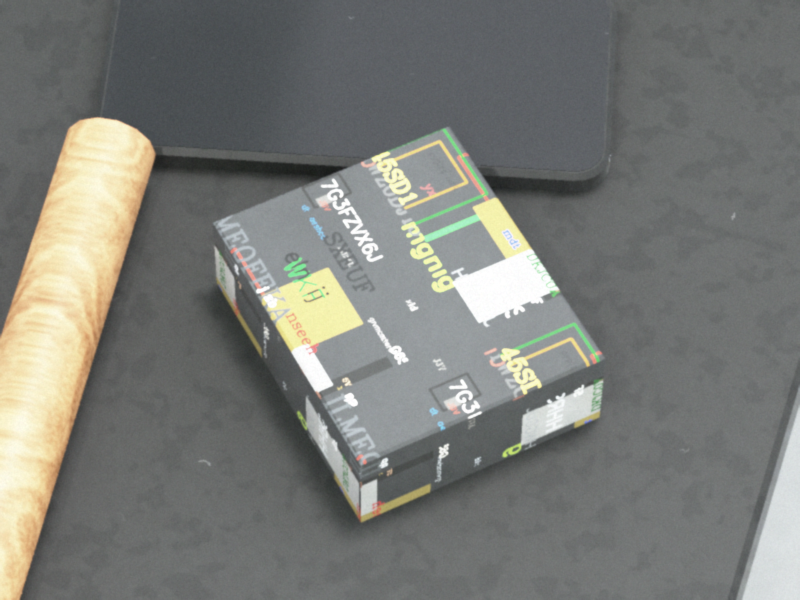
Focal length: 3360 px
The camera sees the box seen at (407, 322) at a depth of 85.9 centimetres.
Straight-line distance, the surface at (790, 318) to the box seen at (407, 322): 10.9 centimetres.
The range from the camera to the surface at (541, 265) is 87.0 centimetres.
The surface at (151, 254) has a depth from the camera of 90.6 centimetres.
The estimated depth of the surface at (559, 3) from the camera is 94.7 centimetres.
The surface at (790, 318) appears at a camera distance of 89.5 centimetres.
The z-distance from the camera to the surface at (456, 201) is 88.1 centimetres.
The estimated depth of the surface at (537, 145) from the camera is 91.8 centimetres.
